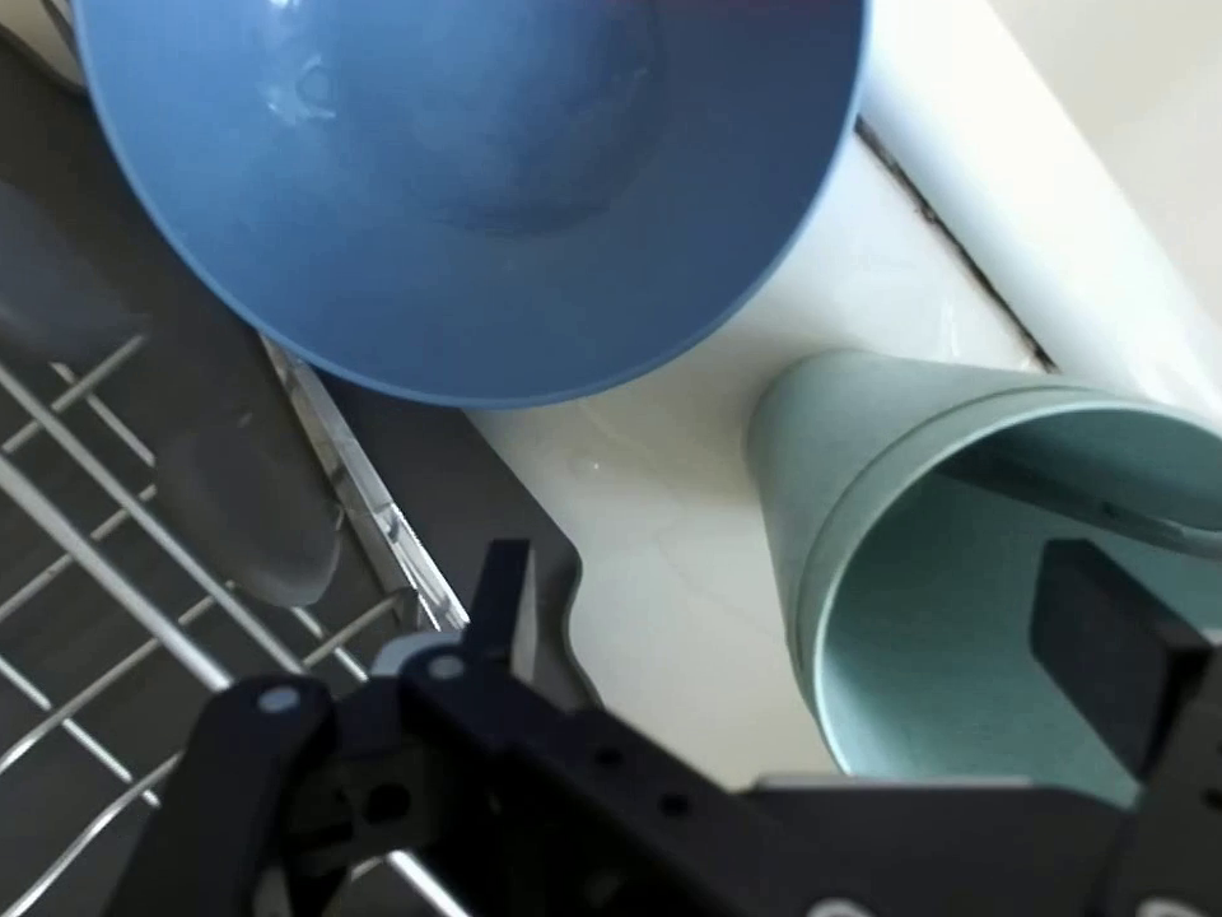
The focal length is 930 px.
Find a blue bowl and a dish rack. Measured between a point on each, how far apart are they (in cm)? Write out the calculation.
Blue bowl: at (484, 189), depth ≈ 26.9 cm
Dish rack: at (320, 641), depth ≈ 26.1 cm
Gap in the image plane ≈ 13.7 cm
Depth gap = 26.9 - 26.1 = 0.8 cm
Straight-line distance = √(gap in the image plane² + depth gap²) = √(13.7² + 0.8²) = 13.7 cm
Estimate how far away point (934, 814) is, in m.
0.092
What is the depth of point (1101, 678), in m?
0.139
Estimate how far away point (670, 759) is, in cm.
9.1
